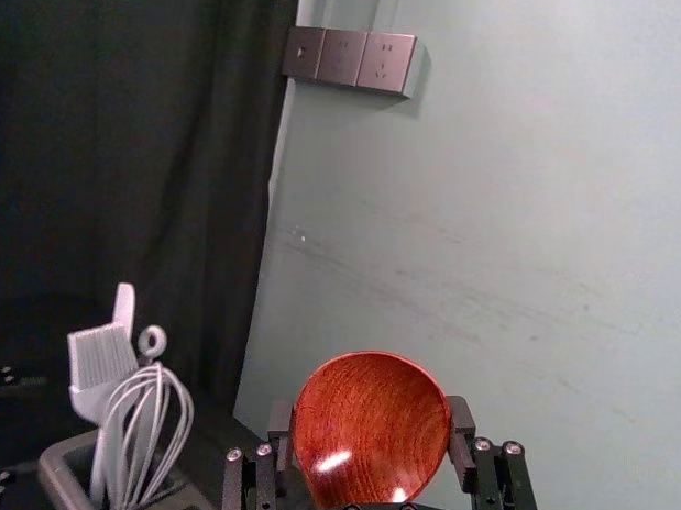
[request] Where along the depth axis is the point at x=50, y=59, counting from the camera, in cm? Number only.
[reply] 62.8
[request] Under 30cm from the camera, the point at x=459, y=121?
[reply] No
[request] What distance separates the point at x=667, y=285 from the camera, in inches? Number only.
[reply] 21.3
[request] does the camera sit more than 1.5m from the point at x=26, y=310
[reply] No
